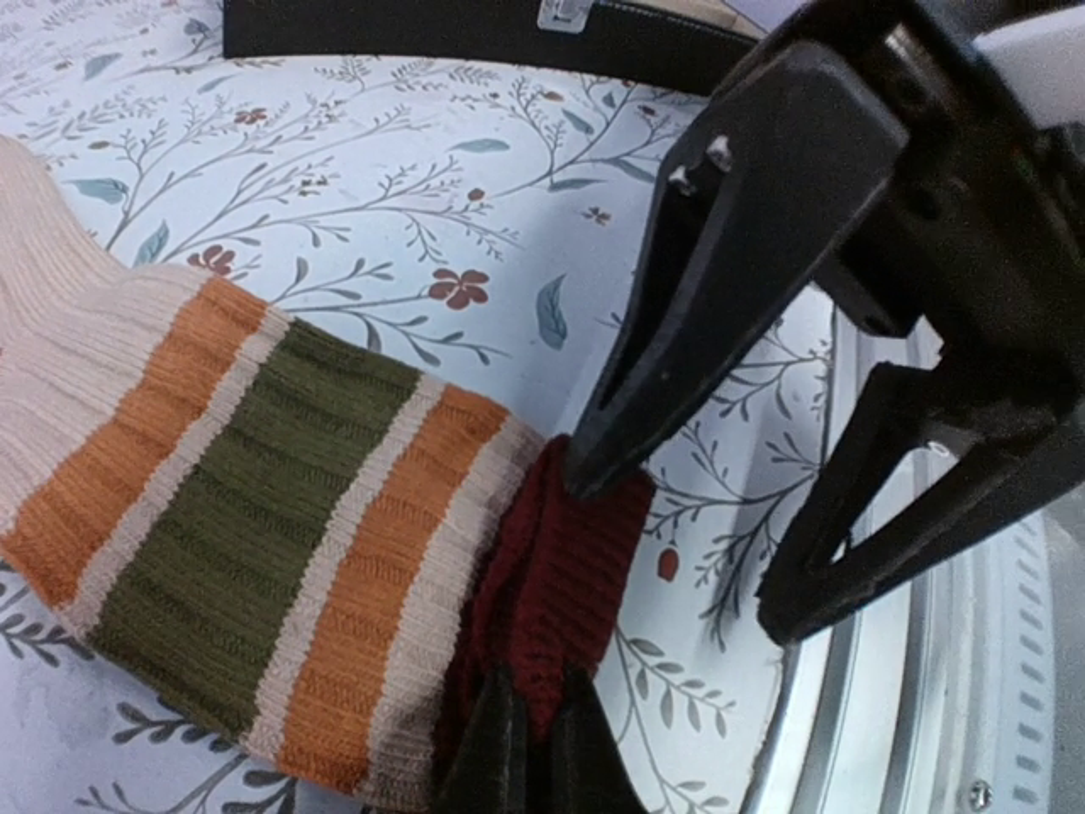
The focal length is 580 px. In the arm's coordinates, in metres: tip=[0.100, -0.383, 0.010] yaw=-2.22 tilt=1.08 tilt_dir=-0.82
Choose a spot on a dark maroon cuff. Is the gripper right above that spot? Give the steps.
Dark maroon cuff: pixel (567, 577)
Going straight down, the gripper lands at: (520, 698)
Gap right in the image: about 0.001 m
Gap up in the image: about 0.018 m
Image right, in the arm's axes = (cos(yaw), sin(yaw)) = (cos(-2.22), sin(-2.22)) = (-0.605, -0.797)
Image up, in the arm's axes = (-sin(yaw), cos(yaw)) = (0.797, -0.605)
Move = gap right * image right + gap up * image up = 0.001 * (-0.605, -0.797) + 0.018 * (0.797, -0.605) = (0.014, -0.012) m
Target = tip + move = (0.100, -0.383) + (0.014, -0.012) = (0.114, -0.395) m
Distance to move = sqrt(0.014^2 + (-0.012)^2) = 0.018 m
Lined up (within 0.02 m)? 0.018 < 0.02, so yes
